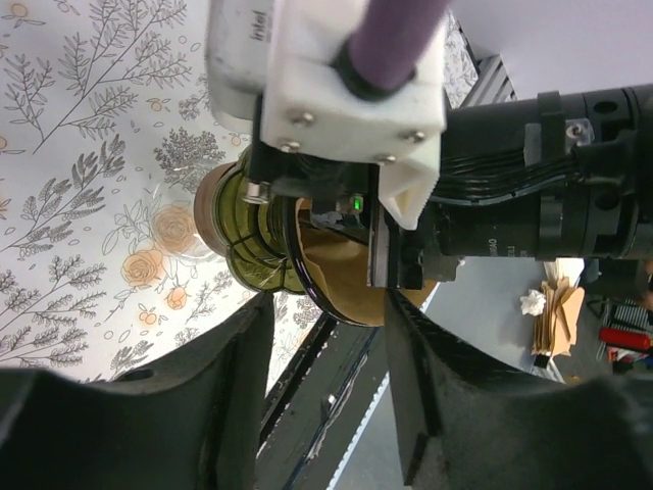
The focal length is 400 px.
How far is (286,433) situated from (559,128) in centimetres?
39.7

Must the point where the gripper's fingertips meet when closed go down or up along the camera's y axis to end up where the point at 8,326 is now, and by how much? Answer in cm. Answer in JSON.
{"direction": "down", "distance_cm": 3.4}

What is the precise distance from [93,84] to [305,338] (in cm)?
29.8

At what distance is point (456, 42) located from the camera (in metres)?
0.58

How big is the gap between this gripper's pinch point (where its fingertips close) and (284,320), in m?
0.27

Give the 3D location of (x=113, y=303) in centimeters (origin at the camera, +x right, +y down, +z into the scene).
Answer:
(-16.9, 4.4, 30.7)

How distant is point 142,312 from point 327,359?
0.683ft

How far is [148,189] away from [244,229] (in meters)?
0.15

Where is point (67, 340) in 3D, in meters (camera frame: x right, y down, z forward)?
(-0.193, 0.069, 0.288)

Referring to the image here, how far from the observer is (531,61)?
64.0cm

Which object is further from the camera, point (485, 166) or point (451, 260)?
point (451, 260)

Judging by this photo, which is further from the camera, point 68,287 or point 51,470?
point 68,287

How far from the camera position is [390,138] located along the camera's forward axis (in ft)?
0.23

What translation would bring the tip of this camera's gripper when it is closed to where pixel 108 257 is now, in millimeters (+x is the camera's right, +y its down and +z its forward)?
(-169, -11, 153)

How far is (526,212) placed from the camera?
0.410 ft

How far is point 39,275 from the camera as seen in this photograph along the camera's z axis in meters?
0.28

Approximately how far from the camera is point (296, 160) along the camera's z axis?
0.08m

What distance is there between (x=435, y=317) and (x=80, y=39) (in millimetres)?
510

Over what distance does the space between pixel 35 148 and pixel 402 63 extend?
301 millimetres

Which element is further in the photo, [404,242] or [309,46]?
[404,242]

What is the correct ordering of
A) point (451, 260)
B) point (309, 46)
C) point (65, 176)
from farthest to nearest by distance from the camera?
1. point (65, 176)
2. point (451, 260)
3. point (309, 46)

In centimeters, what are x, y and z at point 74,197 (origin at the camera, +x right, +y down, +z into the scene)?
(-18.6, -3.5, 28.6)

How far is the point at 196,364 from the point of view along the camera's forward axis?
7.9 cm

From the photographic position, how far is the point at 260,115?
7.3cm

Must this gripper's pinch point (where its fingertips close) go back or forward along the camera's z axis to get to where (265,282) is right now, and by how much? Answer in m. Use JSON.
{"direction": "forward", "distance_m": 0.083}

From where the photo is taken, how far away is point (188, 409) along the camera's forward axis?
0.198 feet

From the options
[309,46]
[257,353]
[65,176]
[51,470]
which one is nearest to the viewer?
[51,470]
